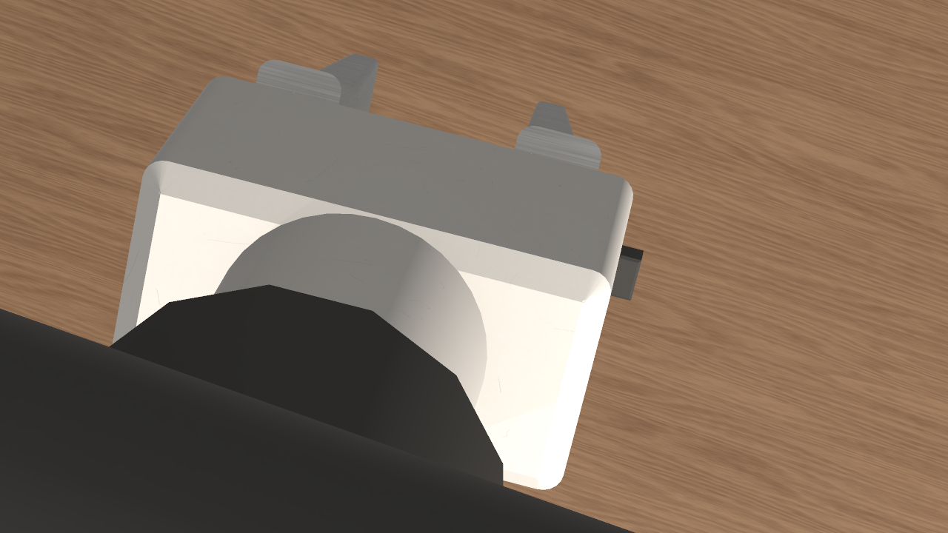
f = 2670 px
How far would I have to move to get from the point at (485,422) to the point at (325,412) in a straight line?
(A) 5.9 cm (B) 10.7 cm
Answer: (B)
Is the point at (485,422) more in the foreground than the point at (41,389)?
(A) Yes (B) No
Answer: (B)
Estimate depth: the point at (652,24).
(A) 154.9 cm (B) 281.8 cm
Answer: (A)
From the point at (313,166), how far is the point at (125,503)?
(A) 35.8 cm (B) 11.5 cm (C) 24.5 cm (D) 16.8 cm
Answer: (D)
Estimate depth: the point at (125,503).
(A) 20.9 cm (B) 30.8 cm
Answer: (B)
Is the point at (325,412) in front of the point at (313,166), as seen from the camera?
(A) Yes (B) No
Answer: (A)
